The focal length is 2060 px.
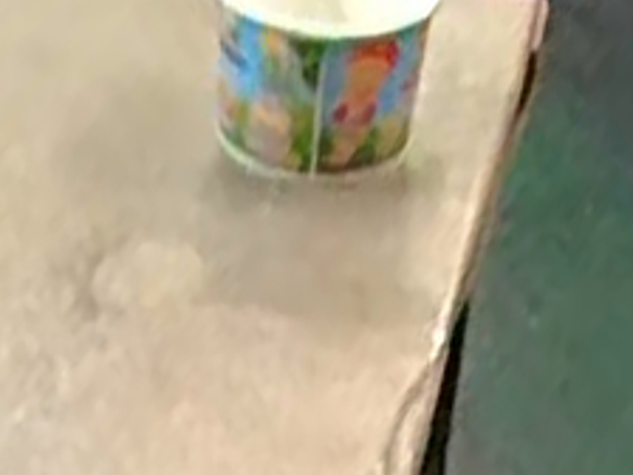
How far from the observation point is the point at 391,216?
32.21 inches

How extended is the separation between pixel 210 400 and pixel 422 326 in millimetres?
87

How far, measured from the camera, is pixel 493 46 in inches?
36.45

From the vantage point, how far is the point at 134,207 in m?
0.813

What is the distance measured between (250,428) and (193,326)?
0.193ft

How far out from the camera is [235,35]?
810 millimetres

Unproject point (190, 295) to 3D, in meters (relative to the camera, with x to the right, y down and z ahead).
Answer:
(-0.047, 0.022, 0.764)

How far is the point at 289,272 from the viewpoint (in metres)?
0.775

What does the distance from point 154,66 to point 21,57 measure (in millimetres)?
61

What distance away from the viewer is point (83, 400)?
2.329 ft

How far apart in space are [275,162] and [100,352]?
0.429 feet

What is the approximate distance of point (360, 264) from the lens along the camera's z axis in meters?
0.787

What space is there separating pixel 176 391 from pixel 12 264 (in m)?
0.094

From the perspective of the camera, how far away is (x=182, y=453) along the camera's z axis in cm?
69.1

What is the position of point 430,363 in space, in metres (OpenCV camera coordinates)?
(0.041, 0.045, 0.733)

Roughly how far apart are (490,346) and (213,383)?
1280mm

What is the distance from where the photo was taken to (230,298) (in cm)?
76.4

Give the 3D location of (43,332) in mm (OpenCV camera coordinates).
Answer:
(-98, 34, 738)
